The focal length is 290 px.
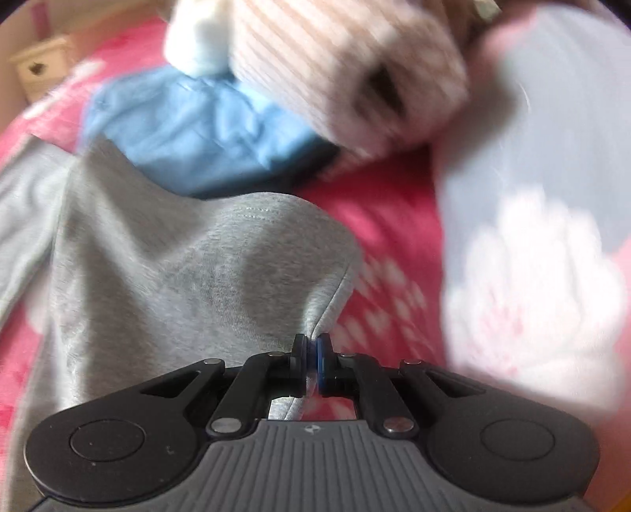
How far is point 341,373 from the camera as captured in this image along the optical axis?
0.090 meters

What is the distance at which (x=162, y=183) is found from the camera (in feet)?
0.700

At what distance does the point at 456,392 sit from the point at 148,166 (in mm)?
271

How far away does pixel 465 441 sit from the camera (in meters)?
0.049

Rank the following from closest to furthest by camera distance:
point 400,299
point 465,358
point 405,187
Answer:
point 465,358, point 400,299, point 405,187

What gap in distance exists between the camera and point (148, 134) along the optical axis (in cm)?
24.1

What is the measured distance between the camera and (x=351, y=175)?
0.889ft

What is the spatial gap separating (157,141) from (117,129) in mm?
64

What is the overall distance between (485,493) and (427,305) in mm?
201

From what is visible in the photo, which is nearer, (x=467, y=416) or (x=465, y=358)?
(x=467, y=416)

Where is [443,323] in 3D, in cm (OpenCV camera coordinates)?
(10.3, 4.2, 21.7)

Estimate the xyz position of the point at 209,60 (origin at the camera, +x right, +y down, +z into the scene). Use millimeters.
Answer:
(-114, -230, 248)

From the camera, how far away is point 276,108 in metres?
0.242

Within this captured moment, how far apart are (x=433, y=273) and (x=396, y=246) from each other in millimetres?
40

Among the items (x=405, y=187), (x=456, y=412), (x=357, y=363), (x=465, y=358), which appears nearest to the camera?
(x=456, y=412)

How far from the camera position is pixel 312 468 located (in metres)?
0.046

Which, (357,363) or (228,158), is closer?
(357,363)

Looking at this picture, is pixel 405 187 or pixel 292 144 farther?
pixel 405 187

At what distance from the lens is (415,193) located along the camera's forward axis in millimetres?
275

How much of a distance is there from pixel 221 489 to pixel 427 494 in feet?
0.118

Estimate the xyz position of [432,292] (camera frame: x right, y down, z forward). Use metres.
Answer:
(0.098, 0.017, 0.231)

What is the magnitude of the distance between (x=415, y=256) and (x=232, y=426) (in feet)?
0.718

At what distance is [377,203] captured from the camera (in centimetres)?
26.4
